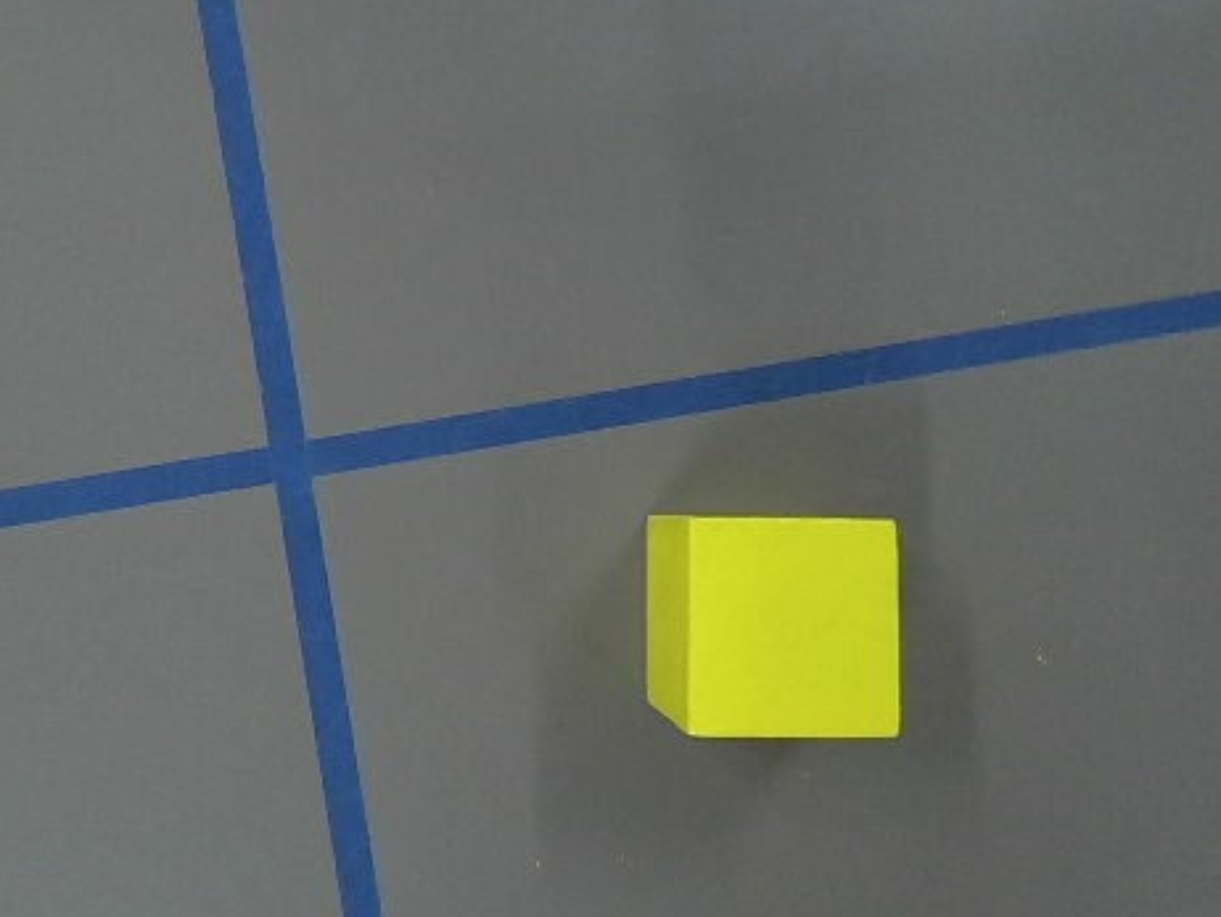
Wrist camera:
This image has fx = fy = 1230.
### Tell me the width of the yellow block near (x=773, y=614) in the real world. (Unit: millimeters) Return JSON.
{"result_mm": 60}

